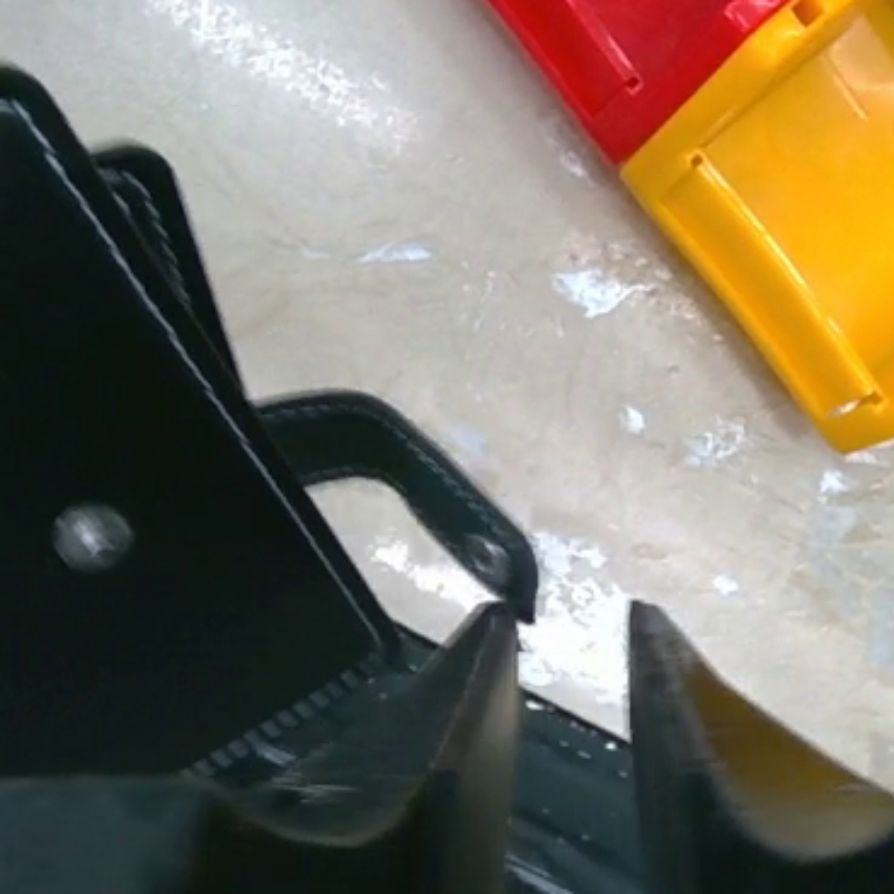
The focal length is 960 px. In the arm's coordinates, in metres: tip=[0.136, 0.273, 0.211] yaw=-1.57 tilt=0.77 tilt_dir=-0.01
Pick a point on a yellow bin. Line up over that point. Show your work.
Yellow bin: pixel (834, 187)
Spot straight below the gripper: (569, 503)
Error right in the image ≈ 0.091 m
Error up in the image ≈ 0.111 m
Image right, in the arm's axes = (cos(yaw), sin(yaw)) = (cos(-1.57), sin(-1.57)) = (0.001, -1.000)
Image up, in the arm's axes = (-sin(yaw), cos(yaw)) = (1.000, 0.001)
Move = error right · image right + error up · image up = 0.091 · (0.001, -1.000) + 0.111 · (1.000, 0.001) = (0.111, -0.091) m
New position = tip + move = (0.136, 0.273) + (0.111, -0.091) = (0.247, 0.182) m
Length of the move = √(0.111² + (-0.091)²) = 0.144 m
Lined up already (within 0.02 m)? 0.144 ≥ 0.02, so no
